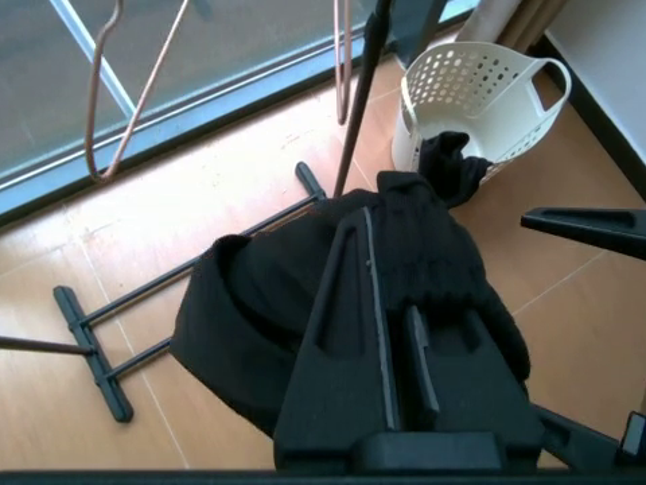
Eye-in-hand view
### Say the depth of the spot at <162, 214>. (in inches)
I'd say 52.6 inches.

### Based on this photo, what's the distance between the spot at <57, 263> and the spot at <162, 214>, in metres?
About 0.312 metres.

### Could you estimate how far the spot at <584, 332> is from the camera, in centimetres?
Maybe 131.1 centimetres.

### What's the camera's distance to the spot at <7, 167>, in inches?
Depth: 49.7 inches.

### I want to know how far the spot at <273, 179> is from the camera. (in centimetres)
I'd estimate 139.3 centimetres.

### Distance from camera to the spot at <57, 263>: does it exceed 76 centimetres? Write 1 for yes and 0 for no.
1

